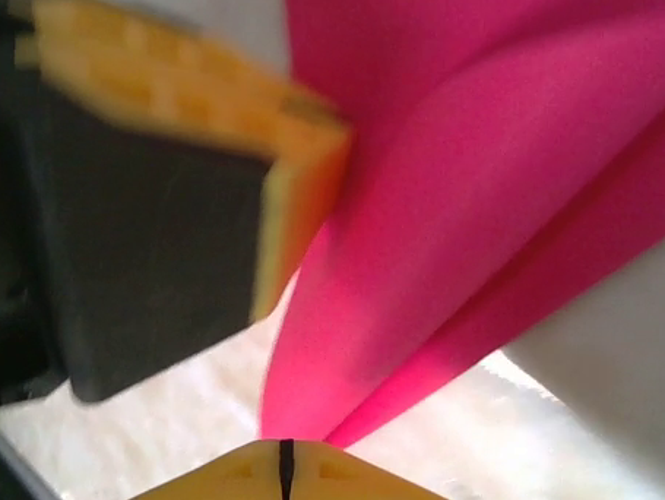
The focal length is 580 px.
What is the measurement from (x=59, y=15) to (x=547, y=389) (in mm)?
108

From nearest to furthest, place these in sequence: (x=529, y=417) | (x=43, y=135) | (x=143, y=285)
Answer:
(x=43, y=135)
(x=143, y=285)
(x=529, y=417)

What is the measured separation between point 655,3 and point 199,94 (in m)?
0.070

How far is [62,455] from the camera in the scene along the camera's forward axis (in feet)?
0.861

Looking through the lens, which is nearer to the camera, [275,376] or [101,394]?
[101,394]

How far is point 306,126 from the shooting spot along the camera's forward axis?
0.357 ft

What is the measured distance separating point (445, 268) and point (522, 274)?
0.044 ft

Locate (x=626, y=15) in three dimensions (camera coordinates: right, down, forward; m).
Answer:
(0.043, -0.034, 0.088)

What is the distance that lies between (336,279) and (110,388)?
0.051 m

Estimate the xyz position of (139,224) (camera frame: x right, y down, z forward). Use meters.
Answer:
(-0.028, -0.004, 0.081)

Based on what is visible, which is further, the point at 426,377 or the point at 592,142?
the point at 426,377

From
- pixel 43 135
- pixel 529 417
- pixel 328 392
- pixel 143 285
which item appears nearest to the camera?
pixel 43 135

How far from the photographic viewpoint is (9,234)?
0.259ft

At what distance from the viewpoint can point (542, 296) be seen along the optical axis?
103mm

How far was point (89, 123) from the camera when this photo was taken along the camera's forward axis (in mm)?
71

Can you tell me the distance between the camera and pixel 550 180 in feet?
0.315

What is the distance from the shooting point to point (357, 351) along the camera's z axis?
123 millimetres

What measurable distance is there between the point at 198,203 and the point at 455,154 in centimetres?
4.7

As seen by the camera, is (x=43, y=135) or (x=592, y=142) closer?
(x=43, y=135)

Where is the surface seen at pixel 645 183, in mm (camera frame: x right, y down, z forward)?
(47, -10, 90)

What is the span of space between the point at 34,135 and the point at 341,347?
0.257ft

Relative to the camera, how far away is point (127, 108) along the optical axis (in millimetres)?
79

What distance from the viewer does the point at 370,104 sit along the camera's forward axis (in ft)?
0.393
